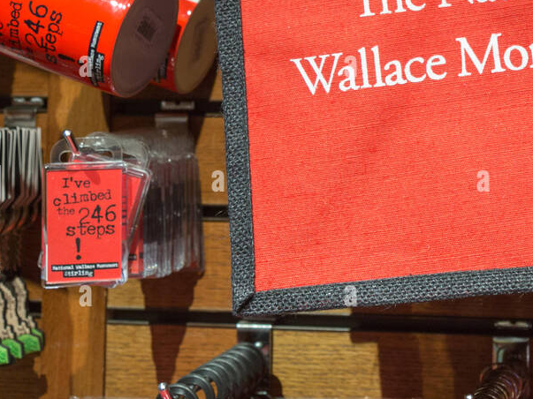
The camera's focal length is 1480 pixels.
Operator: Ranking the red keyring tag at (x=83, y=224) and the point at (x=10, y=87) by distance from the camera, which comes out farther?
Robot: the point at (x=10, y=87)
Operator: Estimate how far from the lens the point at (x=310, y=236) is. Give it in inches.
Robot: 28.6 inches
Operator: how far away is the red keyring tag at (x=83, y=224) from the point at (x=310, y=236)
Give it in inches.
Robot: 5.6 inches
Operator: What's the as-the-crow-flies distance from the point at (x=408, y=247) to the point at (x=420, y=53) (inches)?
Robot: 3.7 inches
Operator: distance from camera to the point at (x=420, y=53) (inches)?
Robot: 28.4 inches
